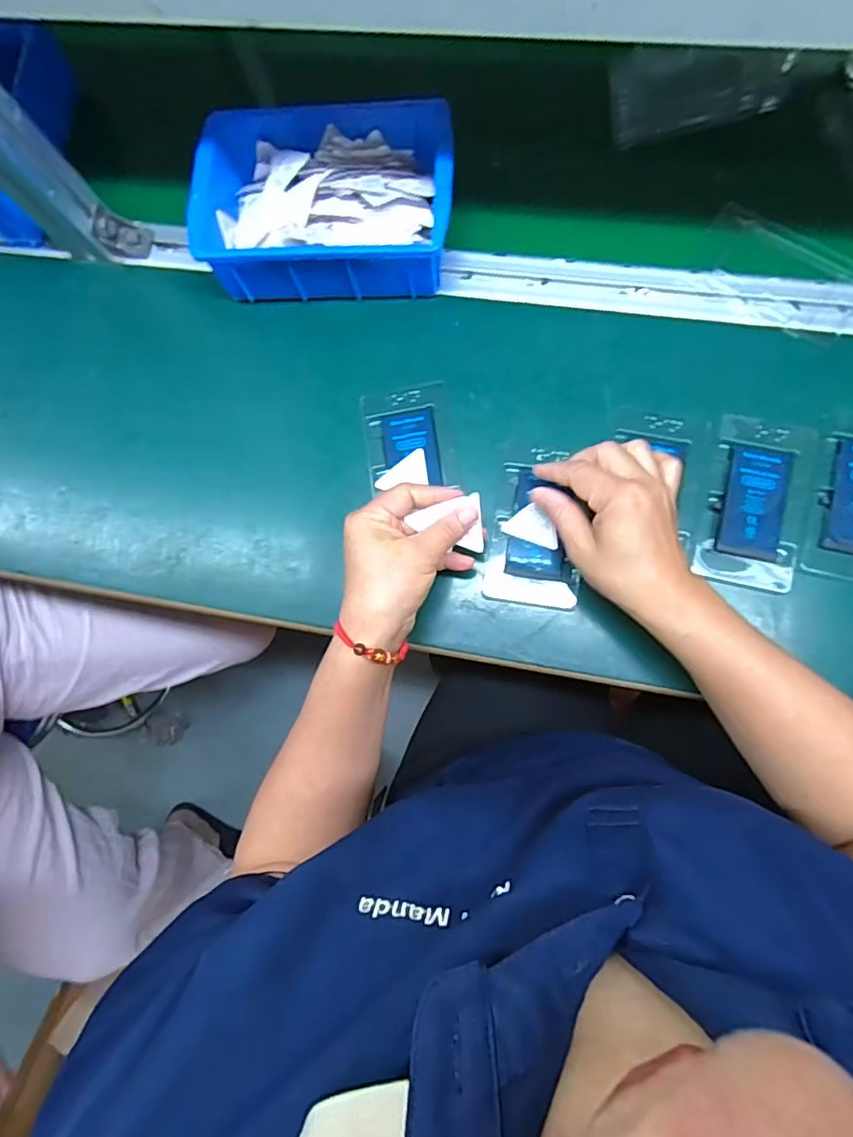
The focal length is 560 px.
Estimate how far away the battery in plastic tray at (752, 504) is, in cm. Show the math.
Edge pixels: (767, 422), (737, 586)
True size: about 12.6 cm
Size in the image = sqrt((767 - 737)^2 + (586 - 422)^2) = 167 px
Depth = focal length * true size / size in the image = 560 * 12.6 / 167 = 42.3 cm
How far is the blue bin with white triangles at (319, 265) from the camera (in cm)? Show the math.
Edge pixels: (186, 202), (452, 202)
True size: about 22.3 cm
Size in the image = 452 - 186 = 266 px
Depth = focal length * true size / size in the image = 560 * 22.3 / 266 = 46.9 cm
